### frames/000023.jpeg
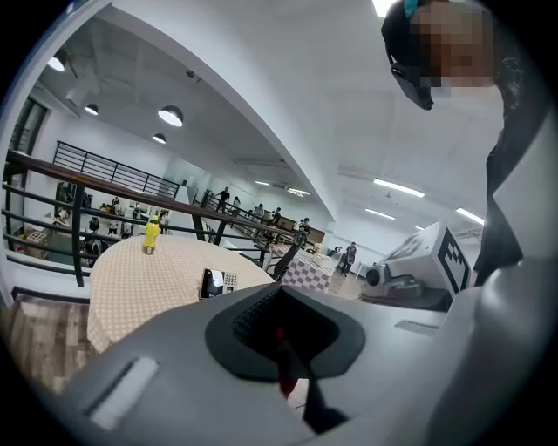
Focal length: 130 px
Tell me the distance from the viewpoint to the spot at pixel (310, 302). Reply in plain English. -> It's roughly 3.0 in from the lens.
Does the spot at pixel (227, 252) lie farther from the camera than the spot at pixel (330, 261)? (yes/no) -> no
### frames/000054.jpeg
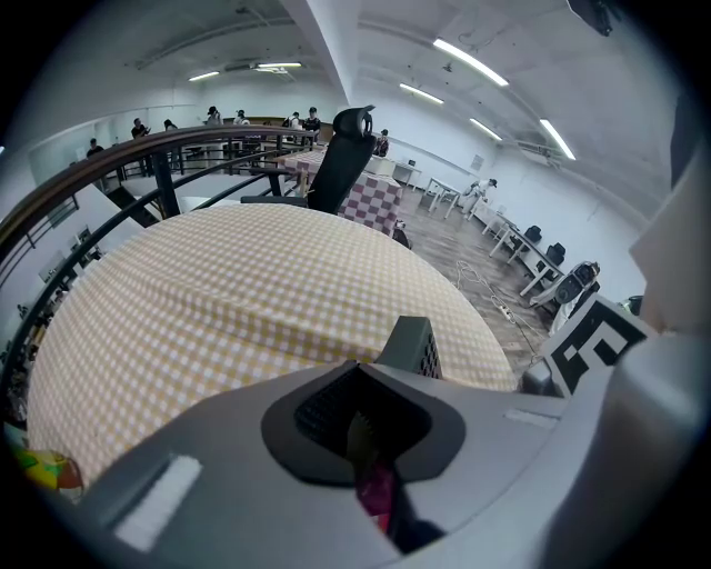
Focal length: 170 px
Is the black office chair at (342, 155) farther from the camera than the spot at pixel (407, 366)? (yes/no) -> yes
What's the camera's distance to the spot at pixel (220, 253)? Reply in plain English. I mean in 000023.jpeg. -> Roughly 28.6 in from the viewpoint.
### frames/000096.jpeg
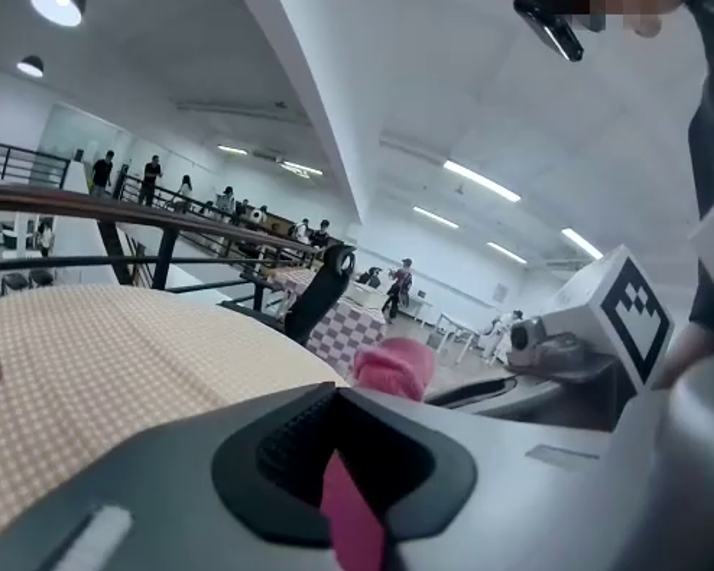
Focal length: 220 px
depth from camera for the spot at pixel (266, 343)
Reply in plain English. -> Depth: 22.4 in.
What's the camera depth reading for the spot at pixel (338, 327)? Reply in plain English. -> It's roughly 58.1 in from the lens.
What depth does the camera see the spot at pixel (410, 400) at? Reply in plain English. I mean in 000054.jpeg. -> Somewhere near 2.5 in.
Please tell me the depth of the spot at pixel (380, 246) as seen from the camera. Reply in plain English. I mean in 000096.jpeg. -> Maybe 186.3 in.
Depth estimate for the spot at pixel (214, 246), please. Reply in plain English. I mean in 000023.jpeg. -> 30.8 in from the camera.
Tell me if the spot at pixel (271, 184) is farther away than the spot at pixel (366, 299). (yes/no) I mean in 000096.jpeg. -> yes
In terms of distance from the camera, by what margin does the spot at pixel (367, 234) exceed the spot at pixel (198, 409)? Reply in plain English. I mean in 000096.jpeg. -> That's about 173.9 in.
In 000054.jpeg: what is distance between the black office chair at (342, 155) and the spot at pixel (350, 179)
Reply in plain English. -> Roughly 6.3 in.
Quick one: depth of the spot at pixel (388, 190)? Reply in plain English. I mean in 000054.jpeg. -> I'd estimate 42.7 in.
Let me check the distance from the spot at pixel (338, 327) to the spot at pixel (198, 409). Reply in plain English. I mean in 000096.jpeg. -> Roughly 47.7 in in a straight line.
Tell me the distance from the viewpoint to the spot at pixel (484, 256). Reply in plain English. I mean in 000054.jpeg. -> 104.4 in, roughly.
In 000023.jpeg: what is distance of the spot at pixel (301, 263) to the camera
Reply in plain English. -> Estimated at 58.3 in.
